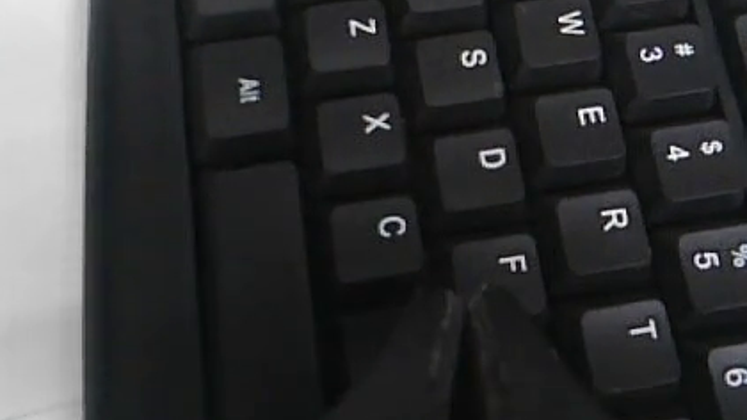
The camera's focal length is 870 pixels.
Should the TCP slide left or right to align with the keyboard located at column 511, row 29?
right

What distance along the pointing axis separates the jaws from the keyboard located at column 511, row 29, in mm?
approximately 59 mm

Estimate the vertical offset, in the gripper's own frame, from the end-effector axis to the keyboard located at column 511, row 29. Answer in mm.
up 39 mm

